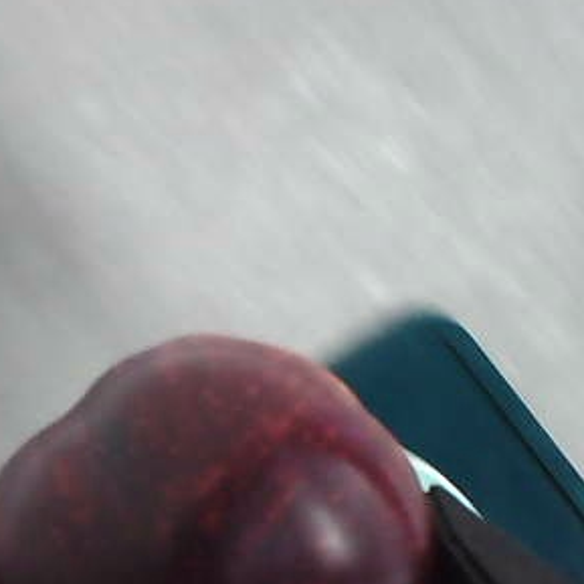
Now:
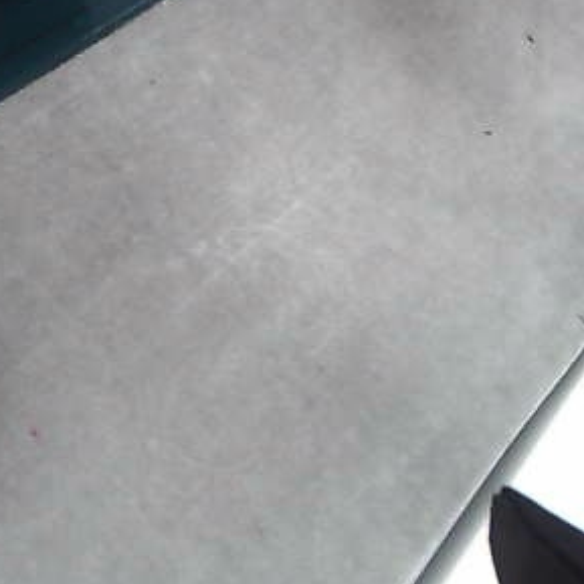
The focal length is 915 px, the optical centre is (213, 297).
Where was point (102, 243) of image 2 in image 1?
out of view
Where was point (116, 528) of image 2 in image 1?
out of view
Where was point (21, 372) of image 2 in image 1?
out of view
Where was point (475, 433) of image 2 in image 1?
out of view
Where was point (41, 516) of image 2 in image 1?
out of view
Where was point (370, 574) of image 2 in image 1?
out of view
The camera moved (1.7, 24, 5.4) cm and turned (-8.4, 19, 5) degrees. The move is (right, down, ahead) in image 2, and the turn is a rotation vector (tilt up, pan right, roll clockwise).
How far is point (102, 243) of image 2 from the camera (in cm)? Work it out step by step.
Same point in image 1: out of view, so can't triangulate
Estimated depth ≈ 36.6 cm
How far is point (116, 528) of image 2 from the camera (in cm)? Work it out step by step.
Same point in image 1: out of view, so can't triangulate
Estimated depth ≈ 33.3 cm
